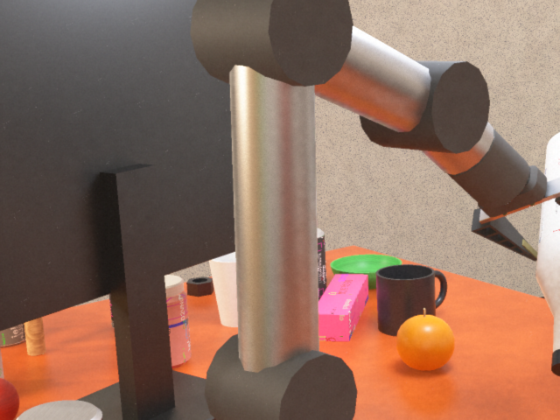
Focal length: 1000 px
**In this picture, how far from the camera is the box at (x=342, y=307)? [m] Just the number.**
1.33

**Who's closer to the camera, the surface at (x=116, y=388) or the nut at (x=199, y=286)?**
surface at (x=116, y=388)

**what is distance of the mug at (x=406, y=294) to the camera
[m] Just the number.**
1.30

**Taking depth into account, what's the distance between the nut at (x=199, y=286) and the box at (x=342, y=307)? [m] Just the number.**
0.30

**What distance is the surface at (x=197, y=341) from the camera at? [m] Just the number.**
1.34

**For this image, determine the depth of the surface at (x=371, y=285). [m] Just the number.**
1.52

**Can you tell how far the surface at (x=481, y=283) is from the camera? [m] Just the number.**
1.53

